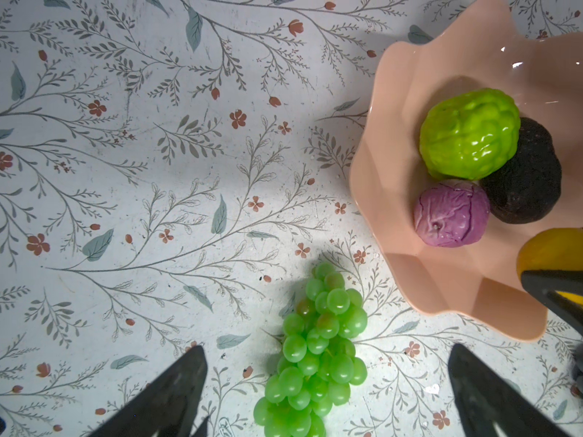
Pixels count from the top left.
In a horizontally mirrored copy of this shot, the yellow fruit seen at x=562, y=248 sits on which side of the purple ball seen at x=450, y=213, left or right?
Answer: left
From the camera's view, the purple ball seen at x=450, y=213 is on which side of the yellow fruit seen at x=562, y=248: right or left?
Answer: left
Bucketing x into two bins where bin 0 is the right half, which does the peach-pink fruit bowl seen at x=545, y=71 fall in, column 0 or column 1?
Answer: column 0
Ranked by vertical place in the image, with rank 1 nearest the top edge, which of the purple ball seen at x=450, y=213 or the bumpy green ball seen at x=470, y=128 has the lower-numbered rank?
Answer: the bumpy green ball
If the bumpy green ball seen at x=470, y=128 were slid straight up to the top edge of the photo, would it still be in the left half?
Answer: no
